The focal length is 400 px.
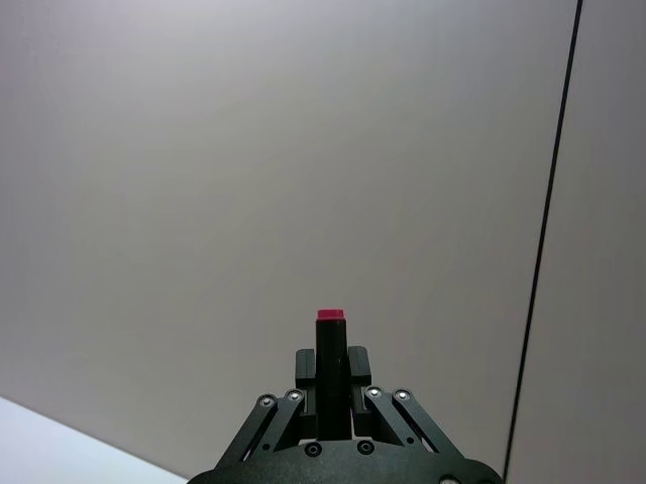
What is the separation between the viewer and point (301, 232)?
18.00 inches

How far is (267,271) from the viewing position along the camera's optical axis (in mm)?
470

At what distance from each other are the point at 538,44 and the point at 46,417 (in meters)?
0.778

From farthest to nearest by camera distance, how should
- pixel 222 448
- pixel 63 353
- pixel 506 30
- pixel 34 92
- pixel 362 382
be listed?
pixel 34 92, pixel 63 353, pixel 222 448, pixel 506 30, pixel 362 382

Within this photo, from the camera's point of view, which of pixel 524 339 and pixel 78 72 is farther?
pixel 78 72

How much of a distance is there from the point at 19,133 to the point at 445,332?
0.704m

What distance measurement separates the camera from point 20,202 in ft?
2.048

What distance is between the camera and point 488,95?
387 mm

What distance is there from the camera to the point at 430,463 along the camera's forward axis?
0.095 m

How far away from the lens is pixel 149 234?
20.99 inches

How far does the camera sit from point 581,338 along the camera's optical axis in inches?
13.82

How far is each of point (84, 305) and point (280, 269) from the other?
0.317 m

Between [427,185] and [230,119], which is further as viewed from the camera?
[230,119]

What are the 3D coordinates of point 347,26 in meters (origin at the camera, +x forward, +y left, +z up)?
(0.444, -0.031, 0.243)

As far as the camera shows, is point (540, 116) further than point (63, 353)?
No

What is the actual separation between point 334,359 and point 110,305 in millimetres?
505

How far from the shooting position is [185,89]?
0.523 meters

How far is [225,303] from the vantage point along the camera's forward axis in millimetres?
489

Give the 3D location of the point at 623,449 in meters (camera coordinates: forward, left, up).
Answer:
(0.336, -0.258, -0.176)

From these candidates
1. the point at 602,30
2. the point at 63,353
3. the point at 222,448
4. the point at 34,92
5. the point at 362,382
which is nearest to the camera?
the point at 362,382

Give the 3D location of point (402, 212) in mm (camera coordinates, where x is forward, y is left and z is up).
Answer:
(416, -86, 32)

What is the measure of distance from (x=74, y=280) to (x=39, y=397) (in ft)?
0.613

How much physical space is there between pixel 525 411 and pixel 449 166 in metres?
0.244
